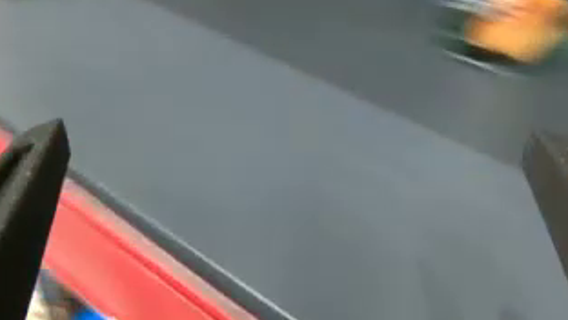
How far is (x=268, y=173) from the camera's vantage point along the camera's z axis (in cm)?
27.7

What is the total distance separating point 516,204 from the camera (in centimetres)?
27.2

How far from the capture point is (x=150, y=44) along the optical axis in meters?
0.343

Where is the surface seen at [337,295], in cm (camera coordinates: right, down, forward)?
(2.0, 5.2, 23.5)

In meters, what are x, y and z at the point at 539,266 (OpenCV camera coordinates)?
(0.103, 0.043, 0.248)

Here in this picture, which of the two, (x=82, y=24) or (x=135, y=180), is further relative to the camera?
(x=82, y=24)

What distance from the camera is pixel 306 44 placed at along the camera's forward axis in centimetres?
35.0

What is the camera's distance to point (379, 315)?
22.9 cm

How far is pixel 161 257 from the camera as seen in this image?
0.245 m

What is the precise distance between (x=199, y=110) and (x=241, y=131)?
2.7cm

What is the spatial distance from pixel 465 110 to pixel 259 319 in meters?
0.158

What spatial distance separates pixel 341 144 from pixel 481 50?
11.1 centimetres

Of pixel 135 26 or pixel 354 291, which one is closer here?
pixel 354 291

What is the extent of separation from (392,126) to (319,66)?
59mm

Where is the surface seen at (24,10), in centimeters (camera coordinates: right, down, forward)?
(-16.0, -9.3, 36.3)

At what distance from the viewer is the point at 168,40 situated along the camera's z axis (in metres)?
0.347

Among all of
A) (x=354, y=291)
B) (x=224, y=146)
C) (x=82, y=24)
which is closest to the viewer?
(x=354, y=291)

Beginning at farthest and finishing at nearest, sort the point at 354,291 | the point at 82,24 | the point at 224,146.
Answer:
the point at 82,24
the point at 224,146
the point at 354,291

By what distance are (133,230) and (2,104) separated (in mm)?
110

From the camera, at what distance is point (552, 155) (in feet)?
0.380

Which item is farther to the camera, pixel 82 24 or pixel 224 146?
pixel 82 24

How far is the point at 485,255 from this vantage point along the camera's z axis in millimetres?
251

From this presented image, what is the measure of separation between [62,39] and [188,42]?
0.238ft
